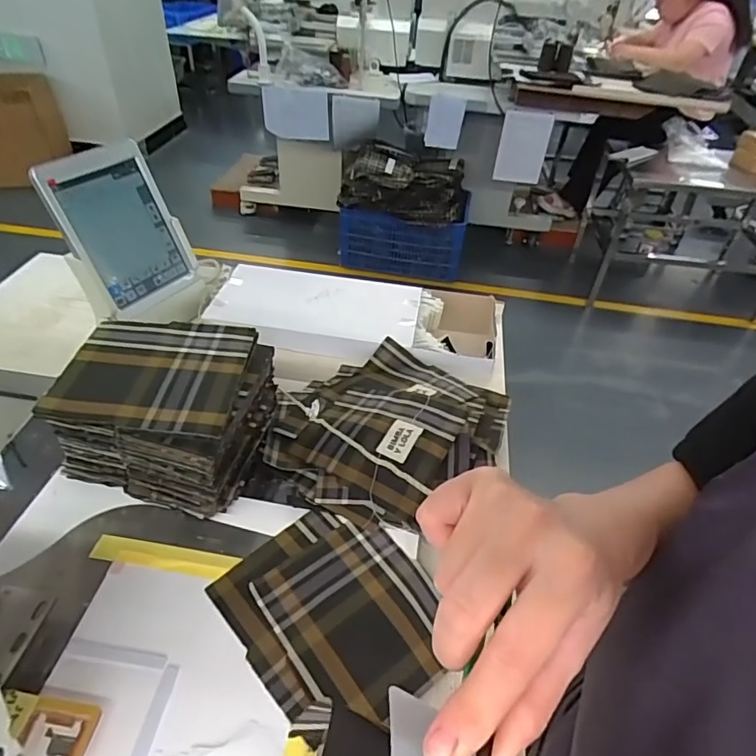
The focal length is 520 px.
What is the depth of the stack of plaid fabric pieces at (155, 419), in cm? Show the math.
Endpoints: (34, 407), (275, 407)
Physical size ≈ 25.6 cm
Size in pixels = 275 - 34 = 241 px
Distance from the camera = focal length × physical size / size in pixels = 520 × 25.6 / 241 = 55.2 cm
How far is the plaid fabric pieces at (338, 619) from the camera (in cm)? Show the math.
Endpoints: (254, 550), (385, 730)
Physical size ≈ 20.2 cm
Size in pixels = √((385 - 254)² + (730 - 550)²) = 223 px
Distance from the camera = focal length × physical size / size in pixels = 520 × 20.2 / 223 = 47.1 cm
